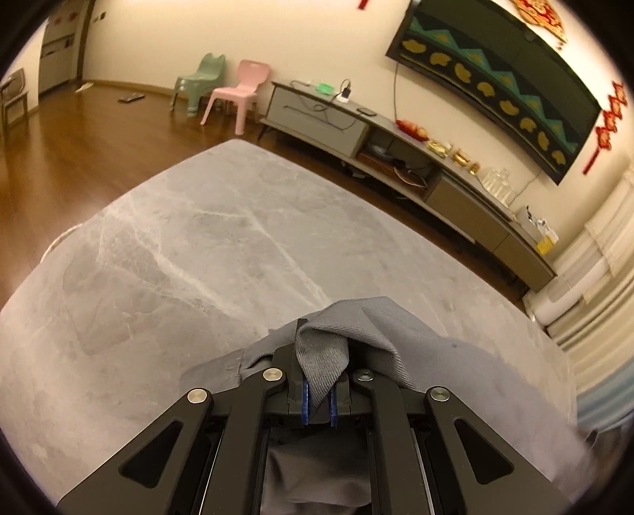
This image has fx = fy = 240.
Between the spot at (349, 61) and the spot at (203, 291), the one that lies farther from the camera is the spot at (349, 61).
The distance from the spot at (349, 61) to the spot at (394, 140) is 65 centimeters.
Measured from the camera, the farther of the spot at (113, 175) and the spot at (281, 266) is the spot at (113, 175).
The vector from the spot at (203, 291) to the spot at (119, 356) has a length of 12 centimeters.
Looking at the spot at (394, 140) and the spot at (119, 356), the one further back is the spot at (394, 140).
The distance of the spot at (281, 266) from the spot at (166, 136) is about 168 centimeters.
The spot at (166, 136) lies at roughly 133 centimeters from the camera.
